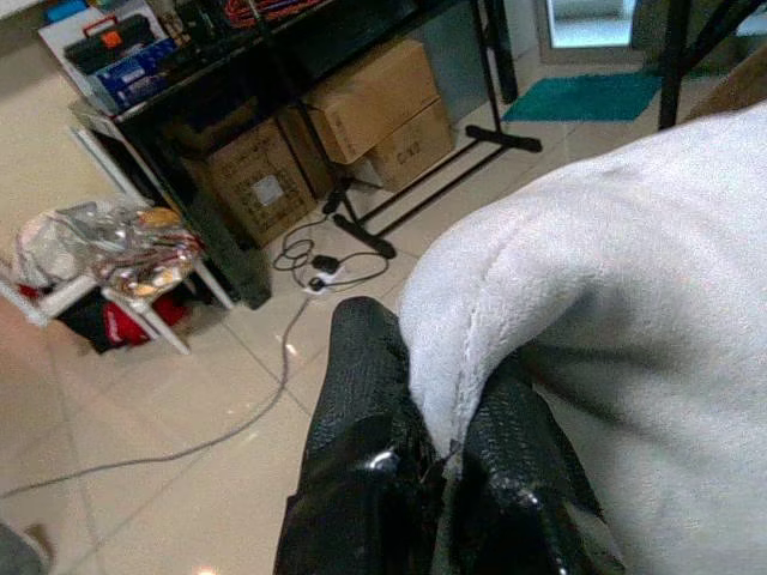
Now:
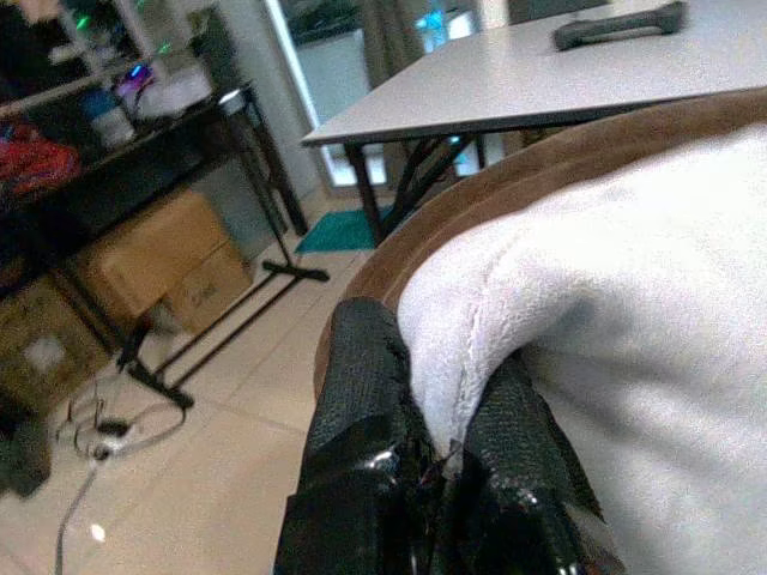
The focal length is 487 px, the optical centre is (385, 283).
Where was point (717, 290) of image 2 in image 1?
moved
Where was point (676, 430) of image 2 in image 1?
moved
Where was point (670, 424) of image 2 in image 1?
moved
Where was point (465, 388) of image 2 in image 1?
moved
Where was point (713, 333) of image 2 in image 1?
moved
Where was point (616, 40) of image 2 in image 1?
out of view
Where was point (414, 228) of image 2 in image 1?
out of view
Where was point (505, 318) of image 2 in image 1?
moved
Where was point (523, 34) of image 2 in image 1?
out of view
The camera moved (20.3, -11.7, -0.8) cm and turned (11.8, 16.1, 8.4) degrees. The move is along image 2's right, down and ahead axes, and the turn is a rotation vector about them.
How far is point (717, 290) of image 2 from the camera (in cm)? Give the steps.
Same point in image 1: it moved, so can't triangulate
Depth ≈ 8.0 cm
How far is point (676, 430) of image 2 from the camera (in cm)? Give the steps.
Same point in image 1: it moved, so can't triangulate
Depth ≈ 8.3 cm
